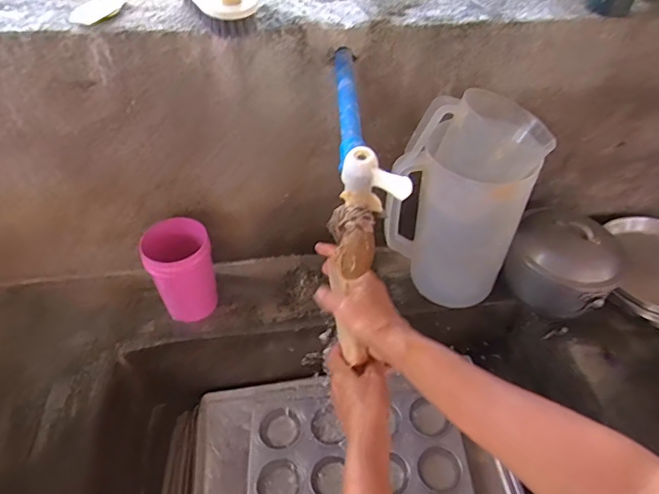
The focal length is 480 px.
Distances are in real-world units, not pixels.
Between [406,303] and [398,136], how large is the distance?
261 mm

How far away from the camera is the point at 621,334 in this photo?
0.728 meters

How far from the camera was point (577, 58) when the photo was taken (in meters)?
0.604

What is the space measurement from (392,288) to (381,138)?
9.58 inches

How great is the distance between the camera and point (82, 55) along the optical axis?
0.533m

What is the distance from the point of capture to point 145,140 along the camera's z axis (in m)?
0.624

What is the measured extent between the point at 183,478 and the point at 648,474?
62.2 cm

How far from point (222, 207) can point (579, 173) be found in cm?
56.0

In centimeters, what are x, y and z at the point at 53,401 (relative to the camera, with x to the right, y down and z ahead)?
(-35.6, 19.9, 65.2)

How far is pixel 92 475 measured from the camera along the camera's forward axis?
2.001ft

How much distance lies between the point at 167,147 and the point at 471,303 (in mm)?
493

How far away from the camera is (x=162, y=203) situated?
0.703 meters

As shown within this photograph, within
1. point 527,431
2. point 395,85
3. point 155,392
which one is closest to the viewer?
point 527,431

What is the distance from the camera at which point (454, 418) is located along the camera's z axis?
42.4 cm

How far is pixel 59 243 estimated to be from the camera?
0.735 m

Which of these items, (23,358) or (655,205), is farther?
(655,205)

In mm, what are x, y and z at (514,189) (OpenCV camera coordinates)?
(224, -69, 574)

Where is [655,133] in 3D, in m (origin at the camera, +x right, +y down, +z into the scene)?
(0.502, -0.174, 0.718)

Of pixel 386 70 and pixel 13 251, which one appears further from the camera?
pixel 13 251

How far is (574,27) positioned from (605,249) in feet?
1.011

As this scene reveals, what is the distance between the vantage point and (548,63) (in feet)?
1.974

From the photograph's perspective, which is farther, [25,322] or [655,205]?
[655,205]

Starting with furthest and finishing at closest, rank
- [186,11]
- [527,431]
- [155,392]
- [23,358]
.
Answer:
[155,392] > [23,358] > [186,11] > [527,431]
